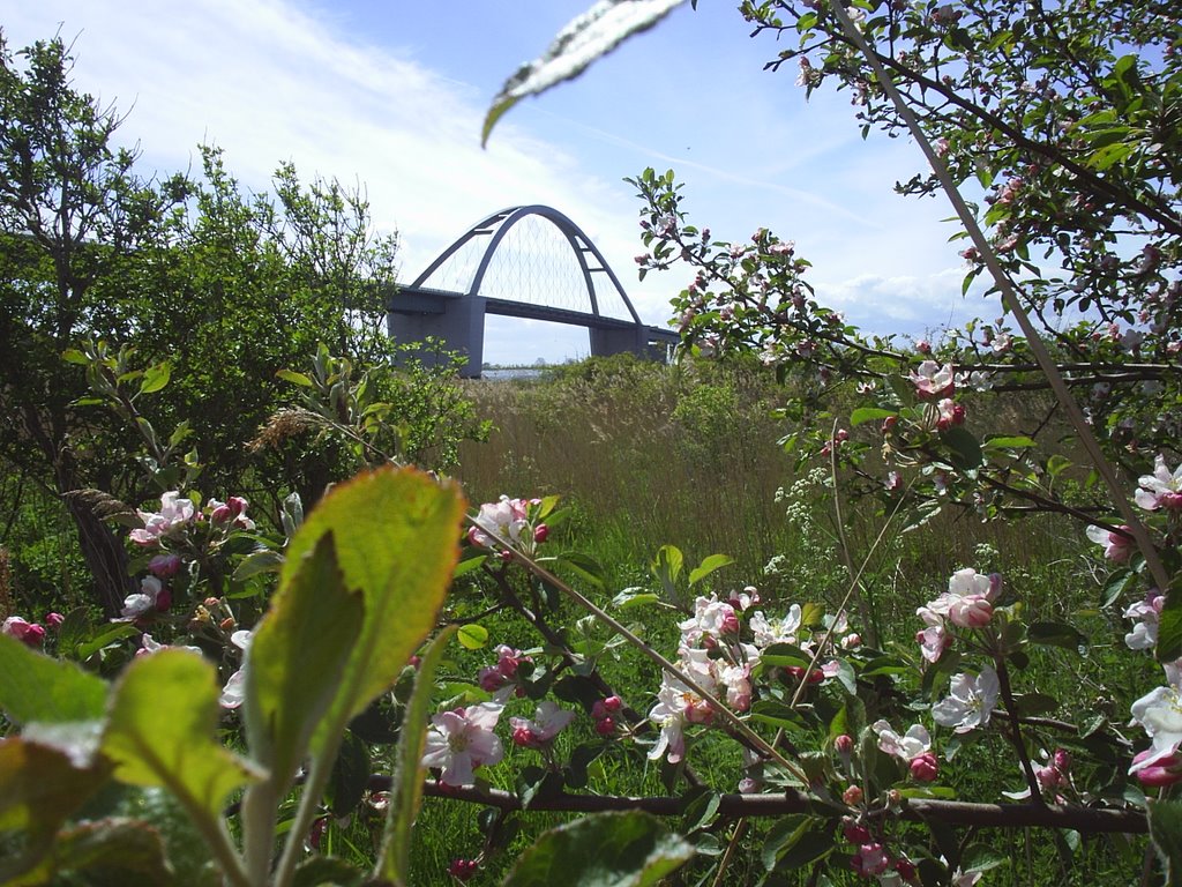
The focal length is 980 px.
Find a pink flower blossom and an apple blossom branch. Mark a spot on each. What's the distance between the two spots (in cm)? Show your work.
Pink flower blossom: at (463, 742), depth ≈ 54.4 cm
Apple blossom branch: at (806, 805), depth ≈ 53.0 cm
Difference in the image plane ≈ 19.0 cm
Depth difference = 54.4 − 53.0 = 1.4 cm
Distance = √(difference in the image plane² + depth difference²) = √(19.0² + 1.4²) = 19.1 cm
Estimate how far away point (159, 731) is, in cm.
44.3
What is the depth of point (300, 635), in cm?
44.6
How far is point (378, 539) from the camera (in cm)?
44.8
